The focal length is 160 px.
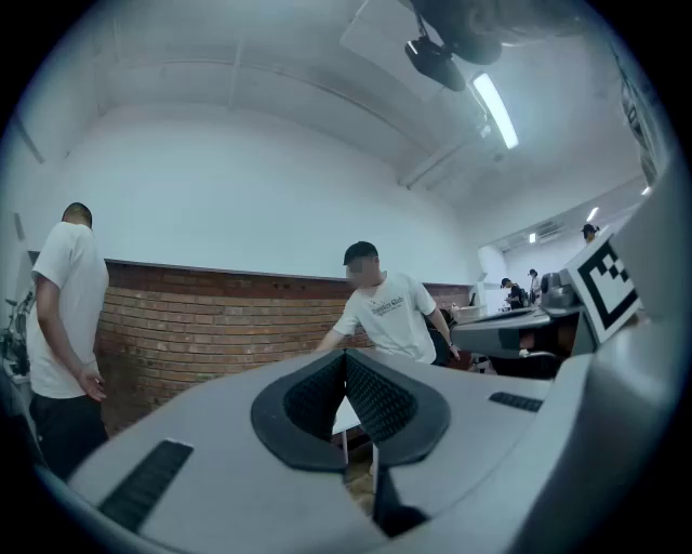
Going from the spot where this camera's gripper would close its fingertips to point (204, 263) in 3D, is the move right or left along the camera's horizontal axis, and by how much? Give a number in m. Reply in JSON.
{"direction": "left", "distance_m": 0.783}

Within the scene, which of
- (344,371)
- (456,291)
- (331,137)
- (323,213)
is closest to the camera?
(344,371)

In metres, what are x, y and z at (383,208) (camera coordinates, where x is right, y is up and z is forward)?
(0.408, 0.676, 1.622)

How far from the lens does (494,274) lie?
2.773 metres

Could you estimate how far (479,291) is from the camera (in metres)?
2.371

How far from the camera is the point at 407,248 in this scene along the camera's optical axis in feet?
5.375

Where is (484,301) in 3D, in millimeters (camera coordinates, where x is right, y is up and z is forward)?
(2551, -524, 2401)

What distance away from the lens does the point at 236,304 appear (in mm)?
899

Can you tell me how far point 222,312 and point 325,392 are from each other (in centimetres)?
107.2

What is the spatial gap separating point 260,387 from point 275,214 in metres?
1.143

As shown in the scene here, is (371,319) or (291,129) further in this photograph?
(291,129)

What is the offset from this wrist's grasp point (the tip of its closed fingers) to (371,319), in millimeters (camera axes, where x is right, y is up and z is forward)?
(159, -238, 866)

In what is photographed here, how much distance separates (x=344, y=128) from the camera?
59.64 inches

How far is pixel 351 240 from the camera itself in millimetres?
1290

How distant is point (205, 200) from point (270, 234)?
0.492m

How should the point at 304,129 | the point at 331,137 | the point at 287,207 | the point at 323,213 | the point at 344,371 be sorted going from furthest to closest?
the point at 331,137 > the point at 304,129 > the point at 323,213 > the point at 287,207 > the point at 344,371

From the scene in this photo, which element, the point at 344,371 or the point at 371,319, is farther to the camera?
the point at 371,319

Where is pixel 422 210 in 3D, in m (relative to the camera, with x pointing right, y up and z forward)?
(1.088, 0.870, 2.074)

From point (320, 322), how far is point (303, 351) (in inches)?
9.06

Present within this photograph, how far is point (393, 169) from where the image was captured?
2005 millimetres

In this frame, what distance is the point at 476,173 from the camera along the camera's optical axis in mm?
2142

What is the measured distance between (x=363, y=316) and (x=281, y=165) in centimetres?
132.5

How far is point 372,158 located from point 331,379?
235.0 centimetres

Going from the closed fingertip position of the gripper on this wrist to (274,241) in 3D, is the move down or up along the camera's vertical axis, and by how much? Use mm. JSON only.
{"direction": "up", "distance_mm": 248}

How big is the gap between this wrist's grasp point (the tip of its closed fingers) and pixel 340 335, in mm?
951

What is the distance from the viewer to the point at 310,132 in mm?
1420

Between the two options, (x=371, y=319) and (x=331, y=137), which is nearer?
(x=371, y=319)
